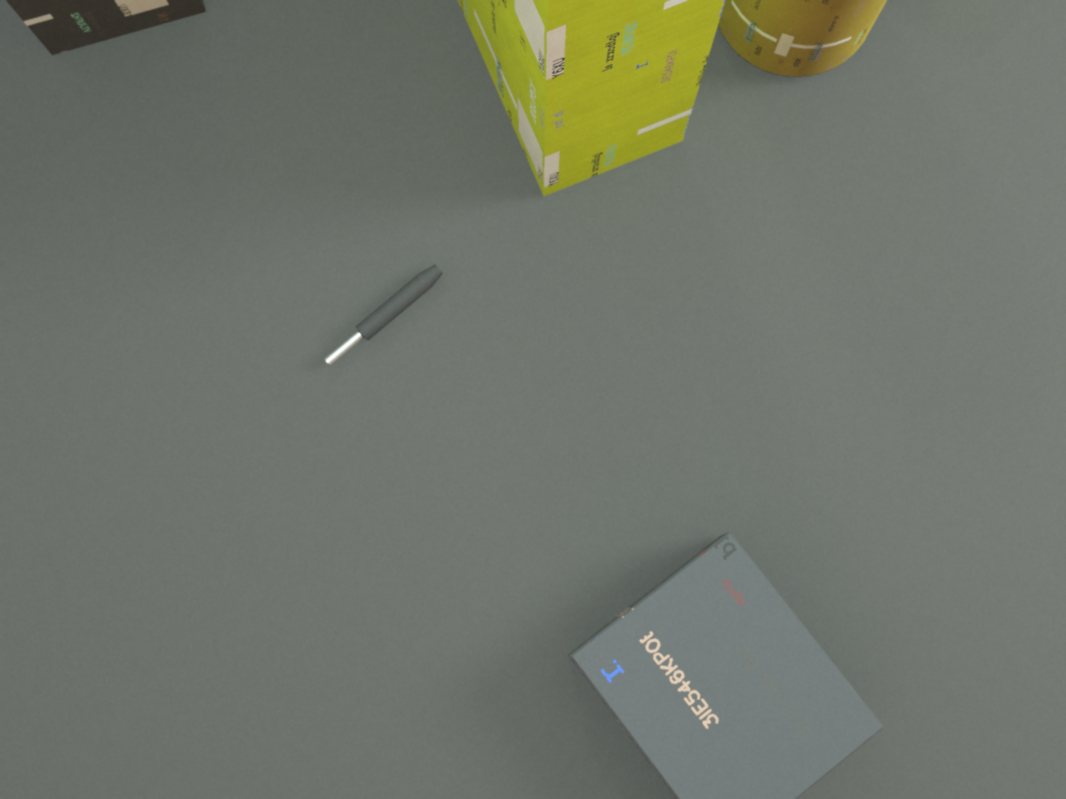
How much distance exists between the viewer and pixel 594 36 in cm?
39.1

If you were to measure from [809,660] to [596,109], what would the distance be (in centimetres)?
20.9

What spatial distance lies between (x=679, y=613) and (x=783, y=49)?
0.222m

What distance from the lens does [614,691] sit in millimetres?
455

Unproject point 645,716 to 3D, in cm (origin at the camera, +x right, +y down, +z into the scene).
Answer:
(4.0, 11.2, 45.4)

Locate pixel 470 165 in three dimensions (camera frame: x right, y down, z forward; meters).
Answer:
(-0.025, -0.095, 0.520)

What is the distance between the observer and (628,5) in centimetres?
37.9

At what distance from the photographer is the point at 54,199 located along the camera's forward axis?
51.8cm

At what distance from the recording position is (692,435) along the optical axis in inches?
19.70

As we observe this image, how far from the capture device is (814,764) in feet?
1.479

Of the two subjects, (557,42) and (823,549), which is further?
(823,549)

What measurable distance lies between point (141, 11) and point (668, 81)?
0.722ft

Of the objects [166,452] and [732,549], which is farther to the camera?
[166,452]

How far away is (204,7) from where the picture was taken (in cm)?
52.9

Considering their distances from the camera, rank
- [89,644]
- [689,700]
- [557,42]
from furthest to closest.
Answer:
[89,644] > [689,700] > [557,42]

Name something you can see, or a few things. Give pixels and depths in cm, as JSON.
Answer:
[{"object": "plug", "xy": [388, 311], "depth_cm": 50.2}]

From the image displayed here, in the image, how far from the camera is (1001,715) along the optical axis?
18.96 inches

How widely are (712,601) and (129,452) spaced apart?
9.11 inches
